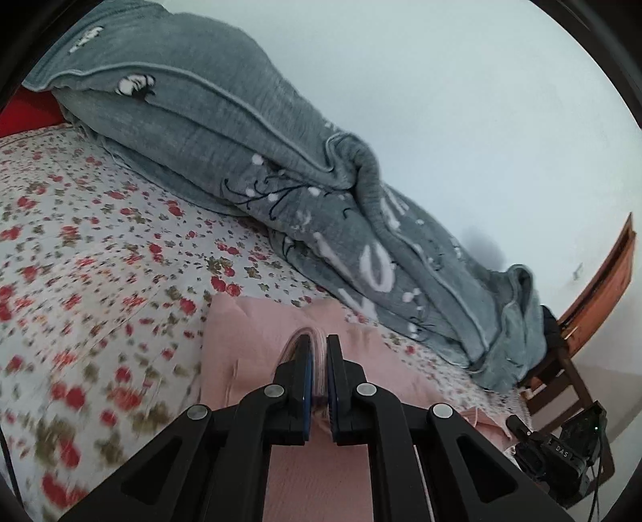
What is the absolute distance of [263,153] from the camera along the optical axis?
328 mm

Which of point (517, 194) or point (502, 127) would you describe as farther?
point (517, 194)

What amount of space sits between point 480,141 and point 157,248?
88.9 cm

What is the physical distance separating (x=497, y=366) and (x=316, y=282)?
58.4cm

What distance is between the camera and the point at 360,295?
0.44 meters

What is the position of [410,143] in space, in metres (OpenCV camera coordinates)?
(0.273, -0.394, 0.603)

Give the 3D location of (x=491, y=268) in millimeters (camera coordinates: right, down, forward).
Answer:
(710, -41, 821)

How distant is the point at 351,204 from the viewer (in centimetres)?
41.4

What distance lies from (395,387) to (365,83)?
724mm

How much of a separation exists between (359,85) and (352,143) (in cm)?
32.4

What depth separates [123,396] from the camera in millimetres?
125

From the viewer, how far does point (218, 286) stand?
28.3cm

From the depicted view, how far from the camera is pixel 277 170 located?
13.94 inches

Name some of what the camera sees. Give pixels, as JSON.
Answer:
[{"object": "brown wooden chair", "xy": [562, 361]}]

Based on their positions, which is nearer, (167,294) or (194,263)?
(167,294)

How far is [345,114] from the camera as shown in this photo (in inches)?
22.27

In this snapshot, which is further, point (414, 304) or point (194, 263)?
point (414, 304)

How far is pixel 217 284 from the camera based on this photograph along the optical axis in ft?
0.93
